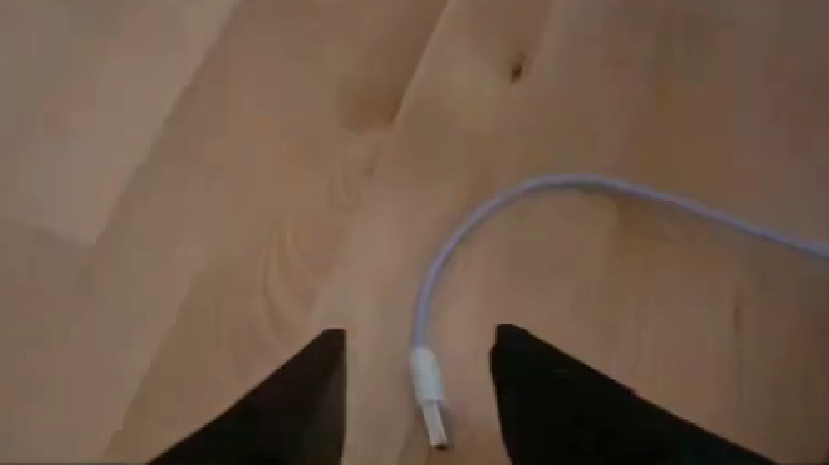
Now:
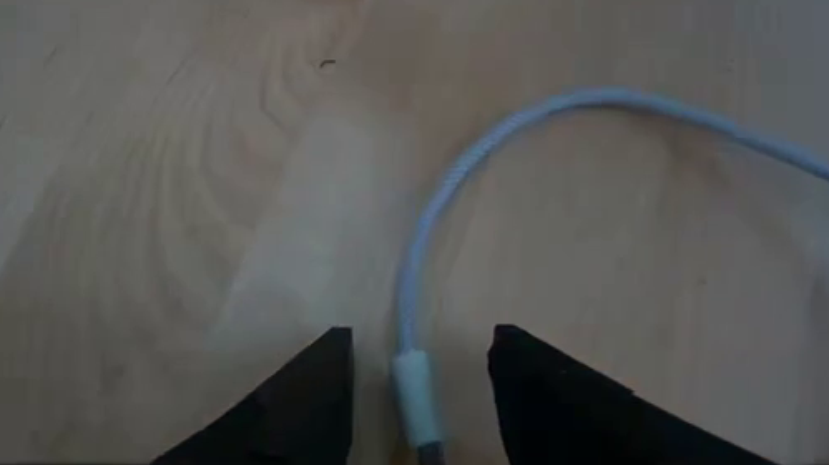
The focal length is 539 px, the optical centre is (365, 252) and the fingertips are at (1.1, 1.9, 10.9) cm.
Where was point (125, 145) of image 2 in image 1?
[247, 234]
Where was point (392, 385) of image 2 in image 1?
[414, 370]
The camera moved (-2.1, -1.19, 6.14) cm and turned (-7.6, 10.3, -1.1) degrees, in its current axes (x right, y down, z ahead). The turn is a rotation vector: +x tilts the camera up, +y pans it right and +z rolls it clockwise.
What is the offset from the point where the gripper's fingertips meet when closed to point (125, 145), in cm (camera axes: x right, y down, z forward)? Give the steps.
Same point in image 1: (247, 234)
Lens distortion: small, but the point shifts too little to triangulate reliably
Depth by eye ≈ 11.3 cm
Right of the camera = (x - centre x) · depth / focal length = (125 - 365) · 11.3 / 539 = -5.0 cm
Down from the camera = (y - centre y) · depth / focal length = (145 - 252) · 11.3 / 539 = -2.2 cm
Offset = (right, down, depth) - fingertips = (-5.0, -2.2, 11.3) - (1.1, 1.9, 10.9) = (-6.1, -4.1, 0.4) cm
Would closing now pinch that exact spot? no
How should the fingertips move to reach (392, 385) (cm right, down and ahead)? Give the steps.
Same point in image 1: (414, 370)
Lens distortion: small
Corrected for the turn = (414, 370) rotated by (7.6, -10.3, 1.1) degrees = (315, 297)
Disparity in y = 297 - 385 = -88 px
Pixels from centre = 297 - 252 = 45 px
Depth = (focal length · move down - pixels from centre · move ahead) / disparity = (539 · (-1.19) - 45 · 6.14) / (-88) = (-641.41 - 276.3) / (-88) = -917.71 / (-88) = 10.4 cm
Right of the camera = (x - centre x) · depth / focal length = (392 - 365) · 10.4 / 539 = 0.5 cm
Down from the camera = (y - centre y) · depth / focal length = (385 - 252) · 10.4 / 539 = 2.6 cm
Offset = (right, down, depth) - fingertips = (0.5, 2.6, 10.4) - (1.1, 1.9, 10.9) = (-0.6, 0.7, -0.5) cm
Would closing now pinch that exact spot? yes
